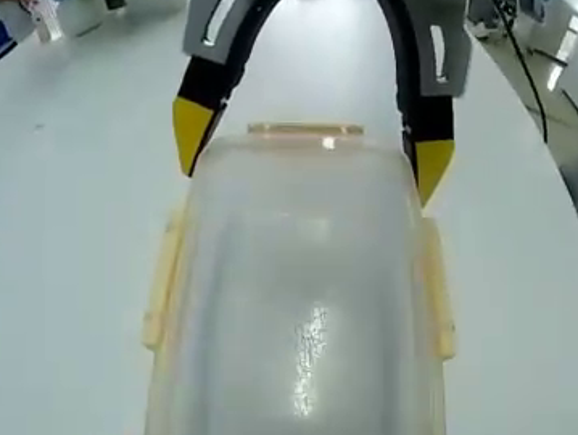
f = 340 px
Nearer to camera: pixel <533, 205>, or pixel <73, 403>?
pixel <73, 403>
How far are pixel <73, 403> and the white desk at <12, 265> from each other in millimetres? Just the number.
148
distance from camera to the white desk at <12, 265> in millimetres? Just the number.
224
